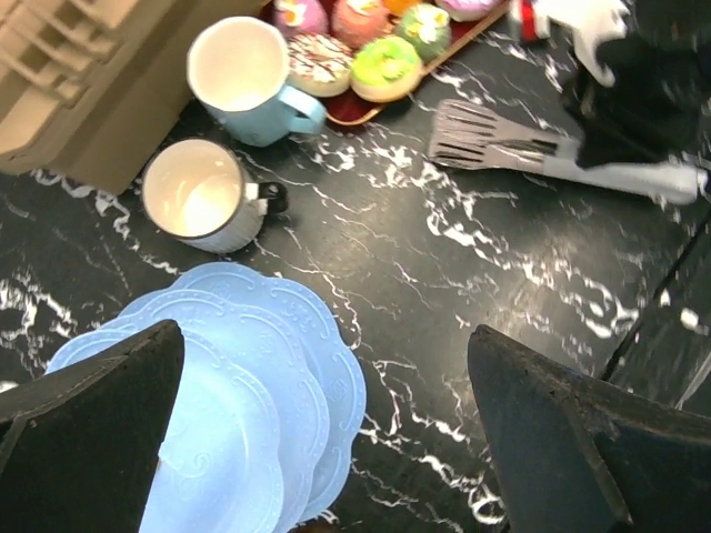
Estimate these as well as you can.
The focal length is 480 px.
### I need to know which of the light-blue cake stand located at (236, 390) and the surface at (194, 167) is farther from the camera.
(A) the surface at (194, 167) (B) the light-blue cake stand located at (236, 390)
A

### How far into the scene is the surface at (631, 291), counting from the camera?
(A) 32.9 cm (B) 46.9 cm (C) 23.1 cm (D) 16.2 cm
B

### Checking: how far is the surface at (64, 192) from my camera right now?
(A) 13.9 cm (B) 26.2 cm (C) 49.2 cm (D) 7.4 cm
C

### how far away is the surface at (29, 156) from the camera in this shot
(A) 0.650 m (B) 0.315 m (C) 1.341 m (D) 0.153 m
B

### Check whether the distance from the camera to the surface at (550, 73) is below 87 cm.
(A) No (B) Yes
B

